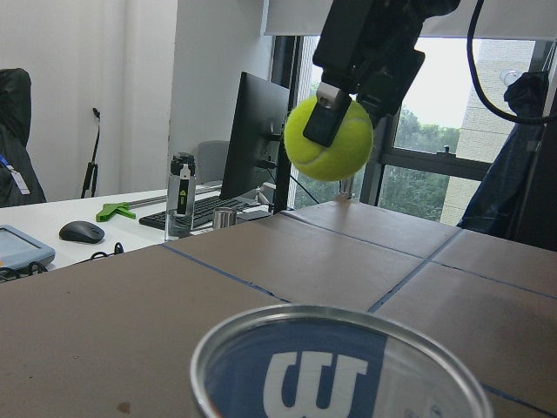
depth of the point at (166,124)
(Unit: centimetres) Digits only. 234.6
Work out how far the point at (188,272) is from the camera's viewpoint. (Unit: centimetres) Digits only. 66.3
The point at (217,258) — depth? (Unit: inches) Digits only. 29.1
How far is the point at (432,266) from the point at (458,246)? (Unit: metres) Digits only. 0.214
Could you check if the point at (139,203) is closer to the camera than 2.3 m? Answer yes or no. Yes.
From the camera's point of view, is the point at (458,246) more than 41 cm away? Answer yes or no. Yes.
